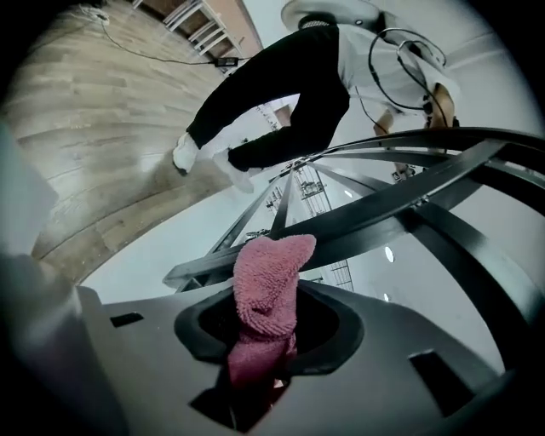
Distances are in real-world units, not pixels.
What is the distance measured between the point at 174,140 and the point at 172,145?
49mm

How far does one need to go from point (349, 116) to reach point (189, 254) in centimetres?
519.7

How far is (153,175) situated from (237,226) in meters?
0.438

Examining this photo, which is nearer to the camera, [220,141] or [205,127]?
[205,127]

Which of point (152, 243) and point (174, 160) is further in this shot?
point (174, 160)

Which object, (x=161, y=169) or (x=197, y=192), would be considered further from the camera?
(x=197, y=192)

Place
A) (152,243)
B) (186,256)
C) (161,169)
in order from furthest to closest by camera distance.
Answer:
(161,169) → (186,256) → (152,243)

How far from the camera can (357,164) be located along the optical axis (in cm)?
372.4

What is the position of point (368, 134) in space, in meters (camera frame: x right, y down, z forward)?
(3.134, -2.600, 3.089)

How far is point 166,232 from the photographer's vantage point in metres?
0.352

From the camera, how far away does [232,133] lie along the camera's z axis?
4.584 ft

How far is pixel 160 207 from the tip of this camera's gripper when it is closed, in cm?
54.7

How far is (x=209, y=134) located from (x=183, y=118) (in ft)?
1.500

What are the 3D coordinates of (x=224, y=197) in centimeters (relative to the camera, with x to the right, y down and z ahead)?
(-25.7, -10.3, 70.9)

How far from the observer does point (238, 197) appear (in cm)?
85.5

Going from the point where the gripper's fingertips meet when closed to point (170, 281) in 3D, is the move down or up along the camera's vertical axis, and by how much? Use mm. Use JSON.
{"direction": "down", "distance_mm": 121}

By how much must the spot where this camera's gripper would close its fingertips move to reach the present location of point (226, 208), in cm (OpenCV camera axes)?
(-22.9, -9.6, 58.9)

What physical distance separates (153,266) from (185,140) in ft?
1.969

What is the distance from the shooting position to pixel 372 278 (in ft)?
17.505

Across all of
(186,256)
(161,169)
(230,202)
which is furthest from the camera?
(230,202)

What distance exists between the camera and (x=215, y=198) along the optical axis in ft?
2.084

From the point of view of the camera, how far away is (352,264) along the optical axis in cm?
552.3

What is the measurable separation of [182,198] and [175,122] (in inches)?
22.10

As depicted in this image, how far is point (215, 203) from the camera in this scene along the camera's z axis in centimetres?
62.8

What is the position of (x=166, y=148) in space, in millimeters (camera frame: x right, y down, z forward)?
(-540, -354, 524)

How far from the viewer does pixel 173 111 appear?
598 millimetres
